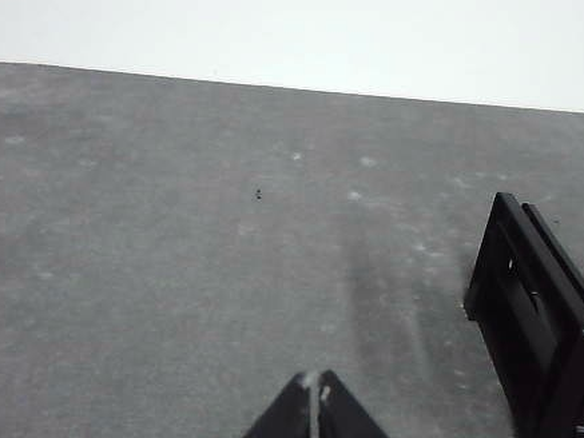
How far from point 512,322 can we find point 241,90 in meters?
0.47

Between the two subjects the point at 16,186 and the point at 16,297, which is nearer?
the point at 16,297

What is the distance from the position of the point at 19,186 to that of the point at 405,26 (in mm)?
428

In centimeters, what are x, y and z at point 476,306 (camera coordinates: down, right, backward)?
(5.1, 10.7, -34.7)

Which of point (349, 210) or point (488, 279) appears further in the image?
point (349, 210)

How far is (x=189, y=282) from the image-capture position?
1.186 ft

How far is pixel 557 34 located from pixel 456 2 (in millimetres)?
118

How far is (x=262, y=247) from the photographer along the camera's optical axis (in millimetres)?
403

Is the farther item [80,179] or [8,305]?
[80,179]

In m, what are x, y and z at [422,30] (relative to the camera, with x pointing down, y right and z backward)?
(-0.206, 0.143, -0.668)

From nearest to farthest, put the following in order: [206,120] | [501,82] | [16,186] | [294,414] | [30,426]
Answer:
[294,414] → [30,426] → [16,186] → [206,120] → [501,82]

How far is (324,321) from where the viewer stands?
33.8cm

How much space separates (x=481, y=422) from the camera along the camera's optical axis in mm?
279

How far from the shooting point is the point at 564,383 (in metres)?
0.23

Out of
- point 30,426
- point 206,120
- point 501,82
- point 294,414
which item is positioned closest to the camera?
point 294,414

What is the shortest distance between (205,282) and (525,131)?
0.43m

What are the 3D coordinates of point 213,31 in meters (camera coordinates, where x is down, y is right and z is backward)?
(-0.205, -0.086, -0.680)

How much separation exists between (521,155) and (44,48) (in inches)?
20.69

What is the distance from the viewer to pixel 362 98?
700mm

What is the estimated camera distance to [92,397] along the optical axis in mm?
278

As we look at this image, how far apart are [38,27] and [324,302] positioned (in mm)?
516

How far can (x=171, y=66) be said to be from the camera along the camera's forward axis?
0.70 metres

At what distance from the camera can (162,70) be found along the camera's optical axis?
0.70m
